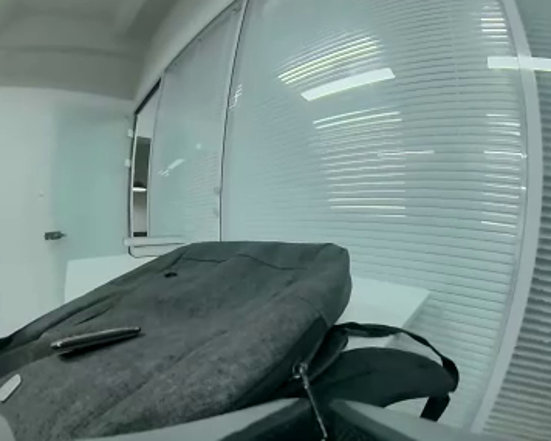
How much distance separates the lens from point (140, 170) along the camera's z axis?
2.73m

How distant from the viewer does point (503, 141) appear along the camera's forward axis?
38.6cm

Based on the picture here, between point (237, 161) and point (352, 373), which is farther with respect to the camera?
point (237, 161)

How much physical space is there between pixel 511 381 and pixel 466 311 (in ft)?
0.73

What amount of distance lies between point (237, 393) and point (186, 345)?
75 mm

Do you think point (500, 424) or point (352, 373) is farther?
point (500, 424)

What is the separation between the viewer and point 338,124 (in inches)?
28.05

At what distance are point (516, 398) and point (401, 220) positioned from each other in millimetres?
556

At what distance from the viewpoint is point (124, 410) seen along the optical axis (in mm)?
71

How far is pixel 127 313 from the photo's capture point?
0.23 metres

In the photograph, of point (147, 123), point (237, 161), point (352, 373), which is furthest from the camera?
point (147, 123)

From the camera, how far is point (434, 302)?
45.9cm

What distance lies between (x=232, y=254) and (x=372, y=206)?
43.1 centimetres

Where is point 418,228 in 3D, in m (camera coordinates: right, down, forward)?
(0.349, 0.005, 0.514)

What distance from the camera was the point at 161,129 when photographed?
6.032ft

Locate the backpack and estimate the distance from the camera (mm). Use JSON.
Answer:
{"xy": [181, 333], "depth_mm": 164}

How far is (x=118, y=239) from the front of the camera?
8.266ft

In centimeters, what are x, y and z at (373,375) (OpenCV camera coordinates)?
(7.6, 12.1, 14.7)

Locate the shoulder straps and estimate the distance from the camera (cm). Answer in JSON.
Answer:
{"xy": [392, 362], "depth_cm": 16.8}
